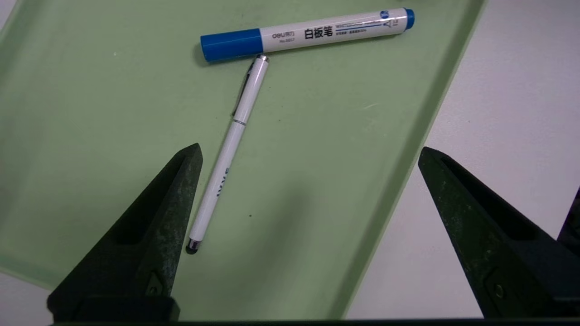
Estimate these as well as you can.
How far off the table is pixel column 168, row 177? Its height is 103 millimeters.
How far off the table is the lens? The camera is at 202 millimeters.
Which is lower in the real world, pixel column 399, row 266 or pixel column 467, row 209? It's pixel column 399, row 266.
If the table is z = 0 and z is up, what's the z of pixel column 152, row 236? It's 125 millimeters up.
